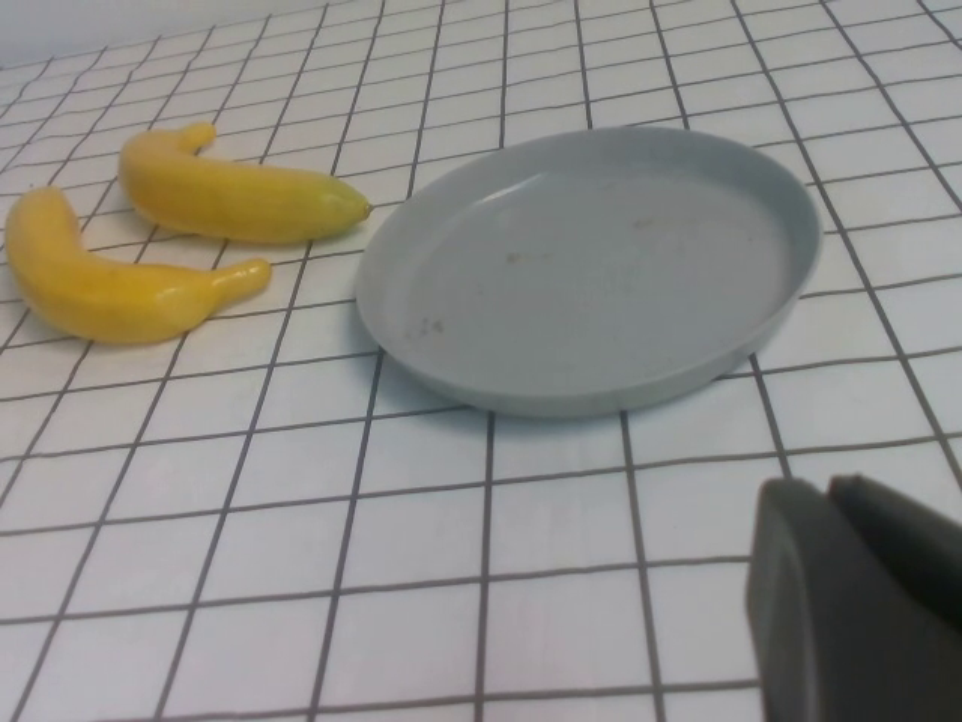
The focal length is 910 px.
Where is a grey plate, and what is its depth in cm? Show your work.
Location: (600, 273)
Edge pixels: (356, 304), (819, 242)
Size in pixels = √((819 - 356)² + (304 - 242)²) = 467 px
Physical size ≈ 18.4 cm
Depth = focal length · physical size / size in pixels = 910 · 18.4 / 467 = 35.9 cm
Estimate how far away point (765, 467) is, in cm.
29.6
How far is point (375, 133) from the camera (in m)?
0.54
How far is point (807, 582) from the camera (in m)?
0.09
